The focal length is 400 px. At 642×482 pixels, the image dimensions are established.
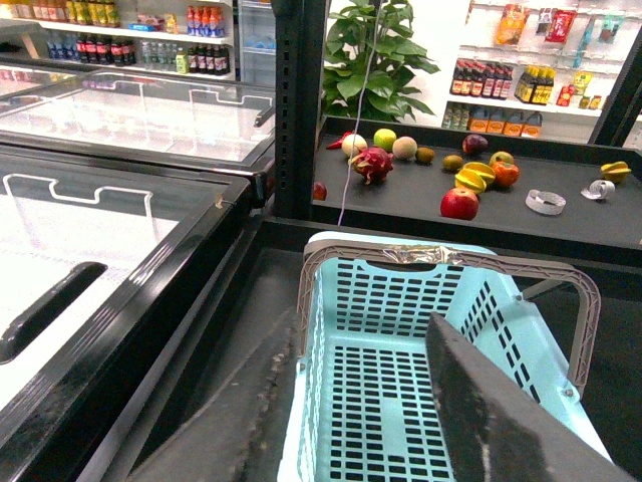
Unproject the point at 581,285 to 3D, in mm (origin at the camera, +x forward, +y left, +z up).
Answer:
(402, -264, -39)

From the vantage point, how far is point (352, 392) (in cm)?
60.0

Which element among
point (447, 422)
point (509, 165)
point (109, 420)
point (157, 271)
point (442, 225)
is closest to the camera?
point (447, 422)

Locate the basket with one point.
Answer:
(323,302)

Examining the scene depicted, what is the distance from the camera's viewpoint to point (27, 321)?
0.441 metres

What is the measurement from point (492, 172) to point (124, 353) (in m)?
1.168

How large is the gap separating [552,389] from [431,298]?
25.8cm

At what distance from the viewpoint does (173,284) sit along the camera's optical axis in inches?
21.63

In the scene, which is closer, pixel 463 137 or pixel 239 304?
pixel 239 304

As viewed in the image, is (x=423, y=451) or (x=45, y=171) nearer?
(x=423, y=451)

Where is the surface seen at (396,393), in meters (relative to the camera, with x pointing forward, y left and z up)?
(0.601, -0.114, -0.220)

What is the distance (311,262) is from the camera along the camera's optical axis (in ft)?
1.260

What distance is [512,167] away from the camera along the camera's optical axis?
1.272m

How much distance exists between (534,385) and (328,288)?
33.0cm

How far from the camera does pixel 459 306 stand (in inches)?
25.47

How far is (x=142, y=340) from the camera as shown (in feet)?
1.605

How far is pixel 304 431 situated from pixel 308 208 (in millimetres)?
623

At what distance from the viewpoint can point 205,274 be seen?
659mm
